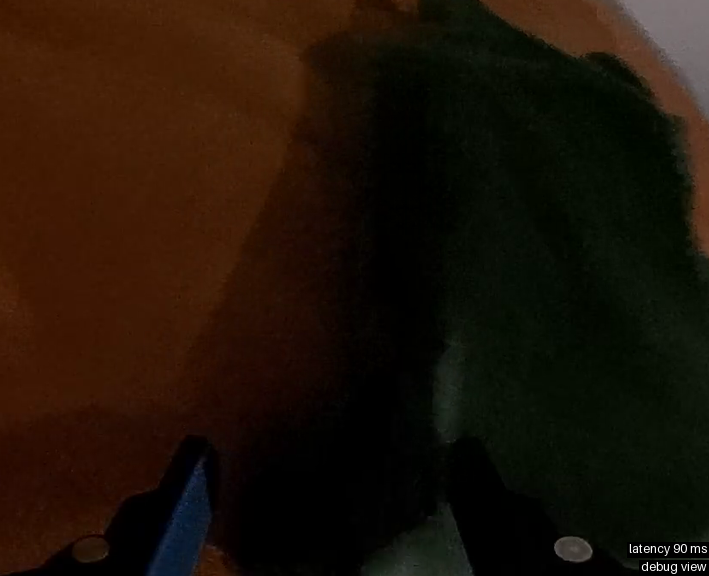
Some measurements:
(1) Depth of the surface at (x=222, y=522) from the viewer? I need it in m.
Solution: Looks like 0.143 m.
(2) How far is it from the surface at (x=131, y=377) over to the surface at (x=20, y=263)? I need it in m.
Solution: My estimate is 0.048 m.
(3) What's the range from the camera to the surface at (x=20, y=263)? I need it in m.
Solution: Maybe 0.131 m.
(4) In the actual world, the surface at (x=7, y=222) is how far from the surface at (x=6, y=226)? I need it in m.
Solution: I get 0.001 m.
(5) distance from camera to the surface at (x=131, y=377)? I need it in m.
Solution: Roughly 0.141 m.
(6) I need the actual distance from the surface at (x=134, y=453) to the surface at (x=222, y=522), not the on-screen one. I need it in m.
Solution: That's roughly 0.034 m.
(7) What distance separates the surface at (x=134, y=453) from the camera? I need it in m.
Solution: 0.135 m.
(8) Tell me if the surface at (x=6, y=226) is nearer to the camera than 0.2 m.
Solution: yes
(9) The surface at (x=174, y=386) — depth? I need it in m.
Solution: Looks like 0.148 m.
